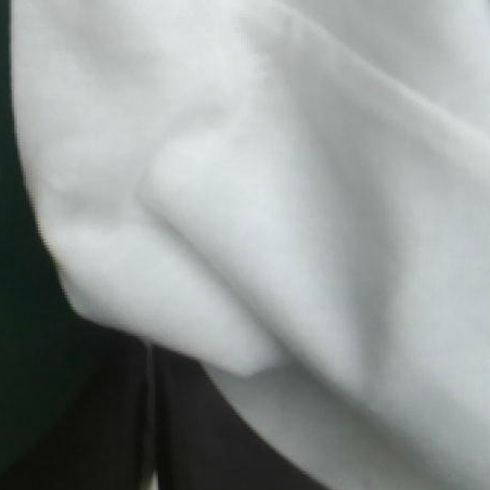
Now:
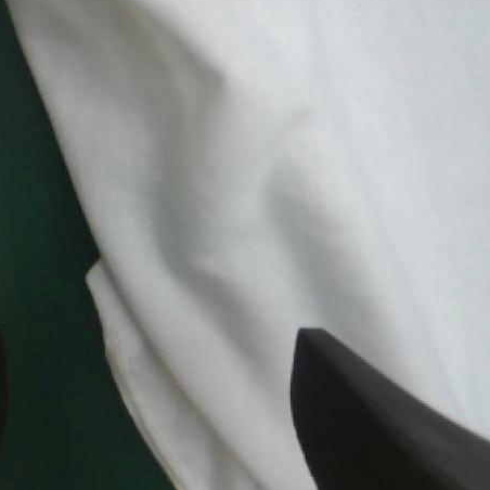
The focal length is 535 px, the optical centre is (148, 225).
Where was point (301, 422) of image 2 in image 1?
on the gripper
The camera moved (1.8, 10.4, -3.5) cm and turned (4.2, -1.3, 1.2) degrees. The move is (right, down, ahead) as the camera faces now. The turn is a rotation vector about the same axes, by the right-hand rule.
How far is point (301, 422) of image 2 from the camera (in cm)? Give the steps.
Match in image 1: it moves with the camera, so can't triangulate
Depth by eye ~ 11.4 cm
